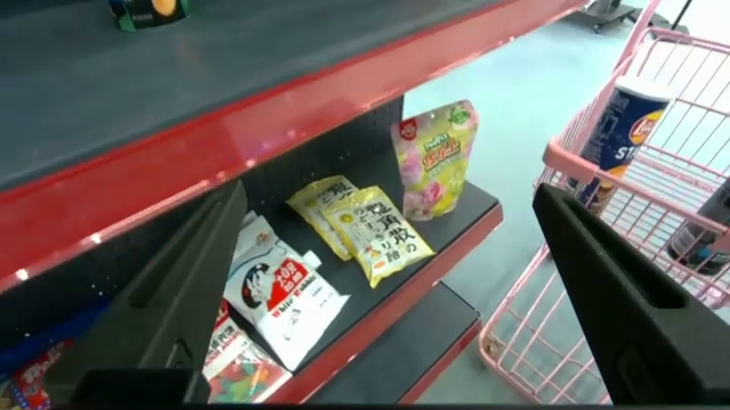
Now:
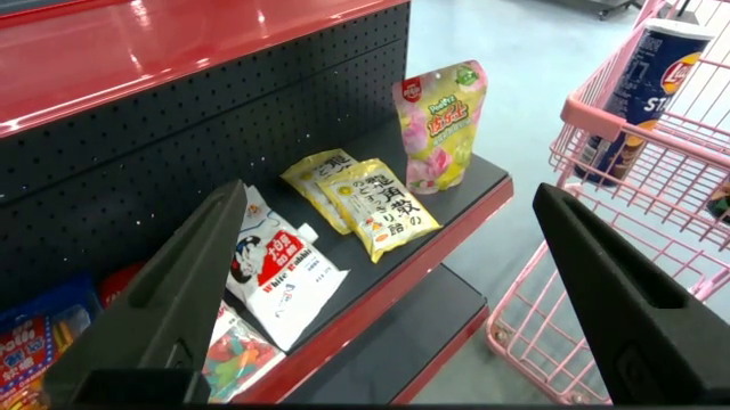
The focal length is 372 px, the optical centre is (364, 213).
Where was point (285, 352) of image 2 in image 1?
[292, 372]
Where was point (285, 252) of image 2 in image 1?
[292, 279]
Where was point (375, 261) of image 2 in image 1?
[374, 286]
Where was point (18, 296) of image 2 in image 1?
[50, 319]
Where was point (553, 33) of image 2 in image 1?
[550, 46]
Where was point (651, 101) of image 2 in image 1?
[621, 150]
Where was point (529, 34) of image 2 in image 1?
[526, 47]
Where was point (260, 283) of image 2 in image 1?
[269, 308]
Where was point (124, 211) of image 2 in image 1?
[145, 239]
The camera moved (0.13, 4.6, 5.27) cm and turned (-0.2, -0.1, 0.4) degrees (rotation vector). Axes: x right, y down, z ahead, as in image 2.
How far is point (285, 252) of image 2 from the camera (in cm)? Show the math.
In image 1: (292, 279)
Lens distortion: small
Corrected for the turn = (292, 279) rotated by (0.2, 0.1, -0.4) degrees = (293, 278)
Shift in y = 278 − 252 = 26 px
Pixels from centre = 278 − 213 = 65 px
Depth = (focal length × move down − pixels from centre × move ahead) / shift = (372 × 4.6 − 65 × 5.27) / 26 = (1711.2 − 342.55) / 26 = 1368.65 / 26 = 52.6 cm
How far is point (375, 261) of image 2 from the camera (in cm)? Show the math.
In image 1: (374, 286)
Lens distortion: small
Corrected for the turn = (374, 286) rotated by (0.2, 0.1, -0.4) degrees = (375, 285)
Shift in y = 285 − 261 = 24 px
Pixels from centre = 285 − 213 = 72 px
Depth = (focal length × move down − pixels from centre × move ahead) / shift = (372 × 4.6 − 72 × 5.27) / 24 = (1711.2 − 379.44) / 24 = 1331.76 / 24 = 55.5 cm
